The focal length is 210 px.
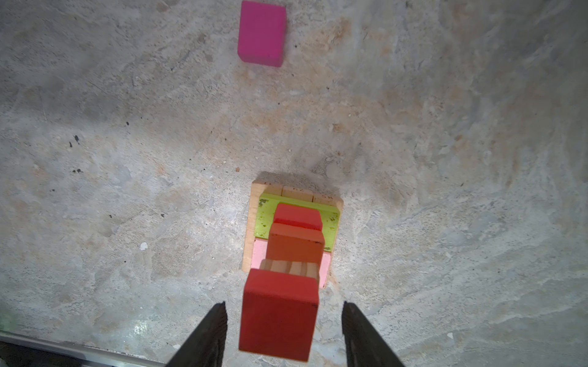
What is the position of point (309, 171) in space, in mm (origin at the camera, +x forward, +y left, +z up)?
(173, -21, 21)

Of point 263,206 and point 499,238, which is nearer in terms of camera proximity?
point 263,206

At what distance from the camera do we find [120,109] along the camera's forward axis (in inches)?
6.73

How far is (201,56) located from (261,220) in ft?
0.418

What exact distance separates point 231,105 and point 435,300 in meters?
0.244

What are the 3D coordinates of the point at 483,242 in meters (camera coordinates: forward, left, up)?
(0.176, -0.172, -0.036)

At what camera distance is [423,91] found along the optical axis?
15.4cm

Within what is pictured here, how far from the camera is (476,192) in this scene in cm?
16.8

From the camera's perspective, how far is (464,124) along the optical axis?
0.157 m

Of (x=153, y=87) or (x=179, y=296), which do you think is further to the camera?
(x=179, y=296)

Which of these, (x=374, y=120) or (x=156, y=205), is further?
(x=156, y=205)

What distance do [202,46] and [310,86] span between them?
8.7 centimetres

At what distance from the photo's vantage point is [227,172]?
0.177 m

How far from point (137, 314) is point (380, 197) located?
265 mm

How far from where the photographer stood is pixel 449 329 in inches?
7.74

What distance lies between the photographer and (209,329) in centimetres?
7.7

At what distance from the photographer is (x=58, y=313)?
0.223m
